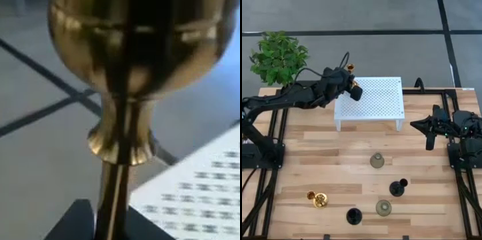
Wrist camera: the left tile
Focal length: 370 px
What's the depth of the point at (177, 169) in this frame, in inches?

11

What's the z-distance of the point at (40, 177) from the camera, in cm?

157

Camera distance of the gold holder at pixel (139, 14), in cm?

6

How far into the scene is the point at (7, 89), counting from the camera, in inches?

86

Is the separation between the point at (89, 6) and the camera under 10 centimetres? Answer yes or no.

yes

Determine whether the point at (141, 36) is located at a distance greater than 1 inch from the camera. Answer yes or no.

yes

